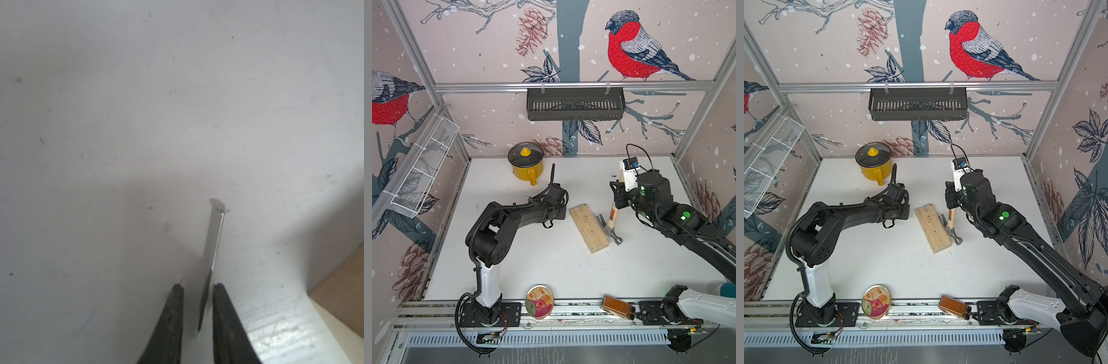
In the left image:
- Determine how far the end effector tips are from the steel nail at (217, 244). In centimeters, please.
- 2.3 centimeters.
